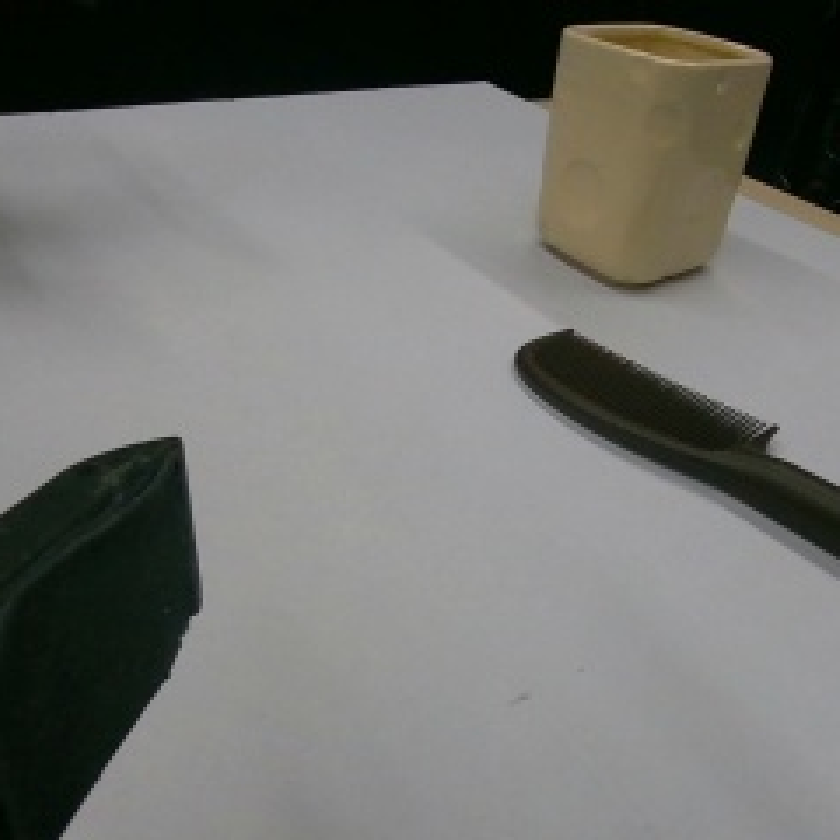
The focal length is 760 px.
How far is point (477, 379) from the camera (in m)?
0.310
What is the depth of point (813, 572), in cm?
24.1
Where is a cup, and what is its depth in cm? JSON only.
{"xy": [656, 85], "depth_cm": 32.5}
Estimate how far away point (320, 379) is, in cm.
29.9
